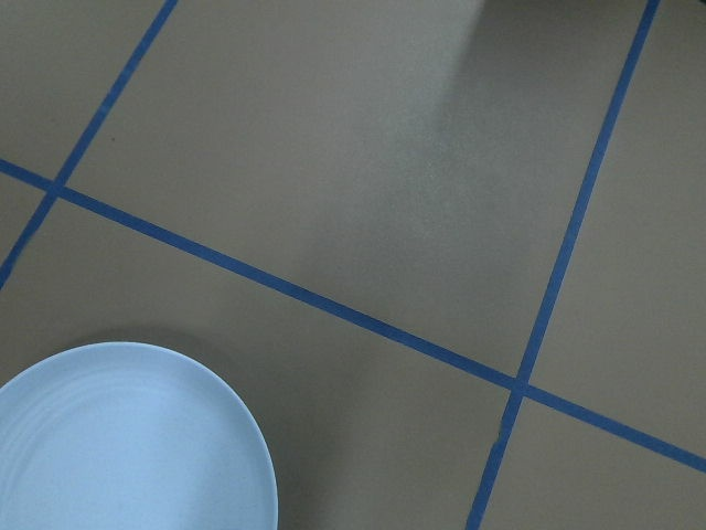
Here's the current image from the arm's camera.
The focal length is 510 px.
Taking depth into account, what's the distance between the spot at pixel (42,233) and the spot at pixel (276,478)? 265 mm.
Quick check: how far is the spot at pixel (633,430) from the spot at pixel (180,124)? 438 mm.
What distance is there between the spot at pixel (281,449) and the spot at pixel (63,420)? 160 mm.
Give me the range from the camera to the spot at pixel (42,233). 405 mm.
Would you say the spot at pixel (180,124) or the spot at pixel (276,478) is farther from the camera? The spot at pixel (180,124).
